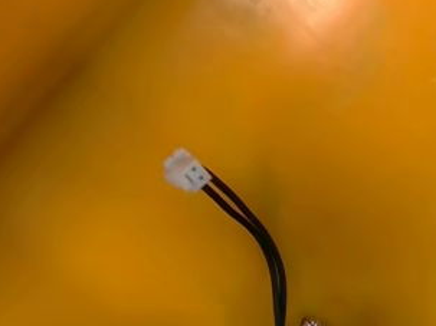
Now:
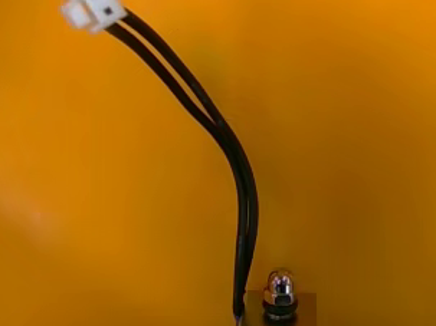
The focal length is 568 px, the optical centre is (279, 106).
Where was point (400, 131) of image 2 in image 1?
[410, 251]
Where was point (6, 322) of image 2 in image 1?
out of view
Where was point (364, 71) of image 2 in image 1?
[384, 207]
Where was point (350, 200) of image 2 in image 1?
[371, 302]
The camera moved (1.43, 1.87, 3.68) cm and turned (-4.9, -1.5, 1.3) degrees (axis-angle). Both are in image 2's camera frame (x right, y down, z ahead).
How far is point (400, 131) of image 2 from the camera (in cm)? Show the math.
Same point in image 1: (410, 251)
Lens distortion: small
With the camera's turn undone = (410, 251) rotated by (4.9, 1.5, -1.3) degrees = (426, 198)
Parallax in y = 198 - 131 = 67 px
Pixels from centre = 198 - 106 = 92 px
Depth = (focal length * move down - pixels from centre * move ahead) / parallax = (568 * 1.87 - 92 * 3.68) / 67 = (1062.16 - 338.56) / 67 = 723.6 / 67 = 10.8 cm
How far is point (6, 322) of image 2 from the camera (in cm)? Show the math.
Same point in image 1: out of view, so can't triangulate
Depth by eye: about 11.1 cm
